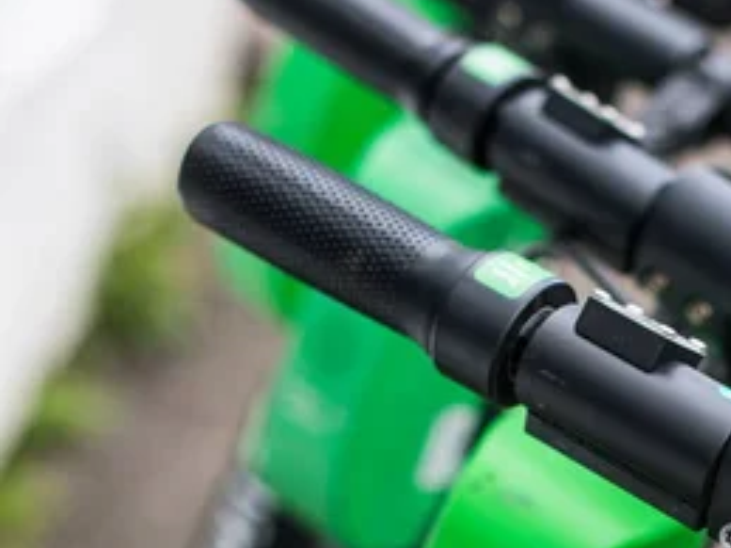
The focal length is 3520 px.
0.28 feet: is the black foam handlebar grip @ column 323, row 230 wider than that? no
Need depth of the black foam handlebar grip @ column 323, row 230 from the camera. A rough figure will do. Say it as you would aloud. four feet
